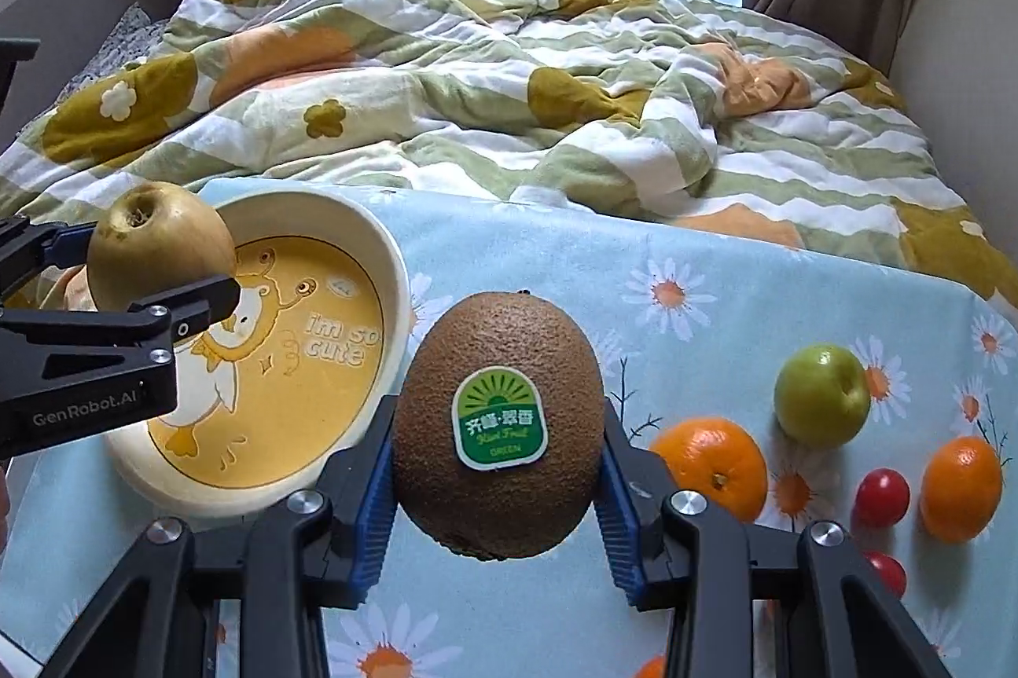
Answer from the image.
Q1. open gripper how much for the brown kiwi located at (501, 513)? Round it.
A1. 4 centimetres

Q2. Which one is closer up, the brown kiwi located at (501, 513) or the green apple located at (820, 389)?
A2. The brown kiwi

